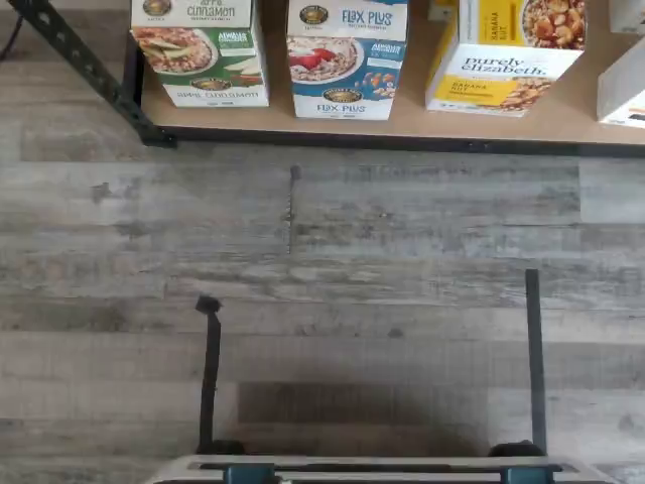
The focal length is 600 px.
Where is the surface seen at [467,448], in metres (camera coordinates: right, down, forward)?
(0.189, 0.270, 0.847)

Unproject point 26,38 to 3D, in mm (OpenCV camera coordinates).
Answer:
(-459, -323, 921)

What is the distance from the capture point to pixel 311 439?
0.849 meters

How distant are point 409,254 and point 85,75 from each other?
478 mm

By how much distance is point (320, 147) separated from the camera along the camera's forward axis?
0.897 meters

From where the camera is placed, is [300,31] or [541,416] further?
[541,416]

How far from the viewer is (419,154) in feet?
2.940

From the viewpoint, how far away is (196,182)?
893 millimetres

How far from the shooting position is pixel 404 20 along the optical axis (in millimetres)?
626

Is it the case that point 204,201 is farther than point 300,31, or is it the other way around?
point 204,201

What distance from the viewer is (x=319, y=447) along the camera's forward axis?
2.783 ft

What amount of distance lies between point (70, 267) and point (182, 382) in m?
0.233

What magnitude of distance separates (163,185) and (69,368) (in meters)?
0.292

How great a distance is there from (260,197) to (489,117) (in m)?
0.339

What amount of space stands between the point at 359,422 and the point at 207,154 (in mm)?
445

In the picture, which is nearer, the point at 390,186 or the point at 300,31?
the point at 300,31

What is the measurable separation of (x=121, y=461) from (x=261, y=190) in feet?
1.400

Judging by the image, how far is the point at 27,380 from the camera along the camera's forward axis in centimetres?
86.2

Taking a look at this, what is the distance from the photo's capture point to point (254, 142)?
88.7cm

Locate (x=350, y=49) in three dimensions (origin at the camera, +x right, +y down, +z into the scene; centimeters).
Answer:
(2.0, -21.4, 64.4)

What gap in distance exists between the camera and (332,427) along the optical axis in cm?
85.1
